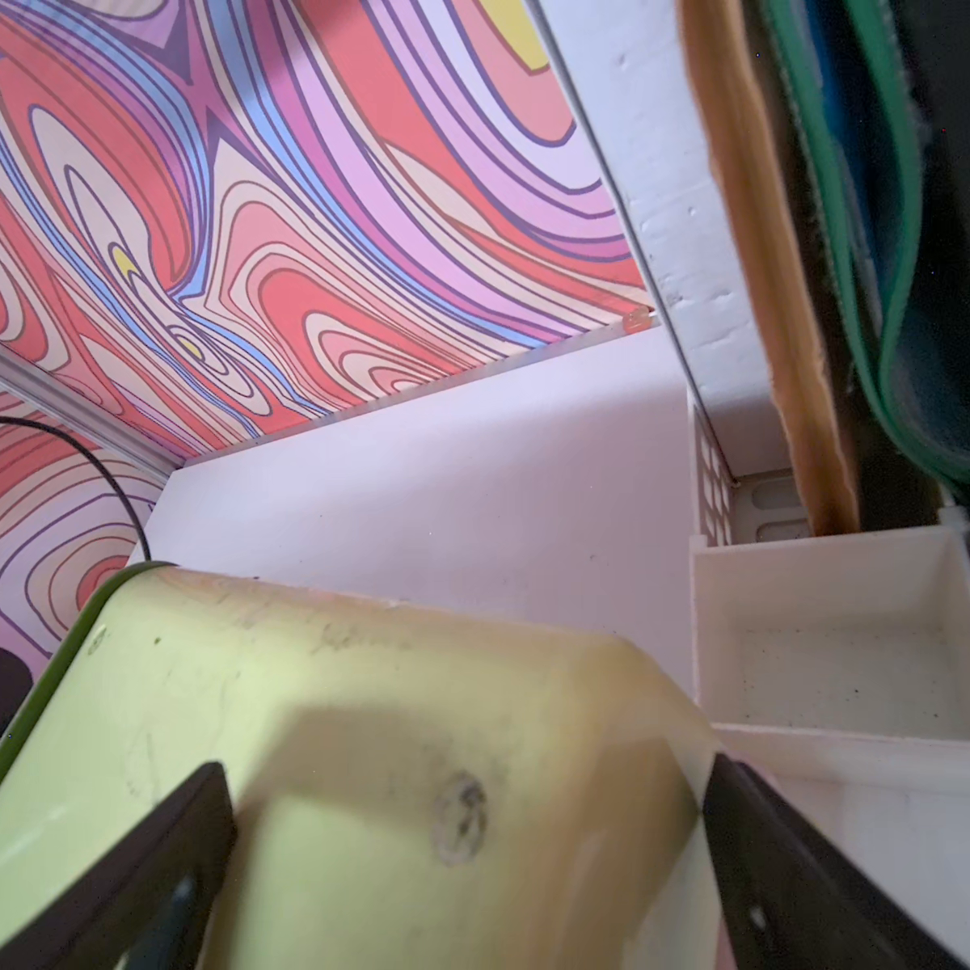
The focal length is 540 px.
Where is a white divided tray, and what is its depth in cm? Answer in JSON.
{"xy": [848, 681], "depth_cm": 23.7}
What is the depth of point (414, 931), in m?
0.072
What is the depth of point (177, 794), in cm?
8.4
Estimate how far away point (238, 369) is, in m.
0.637
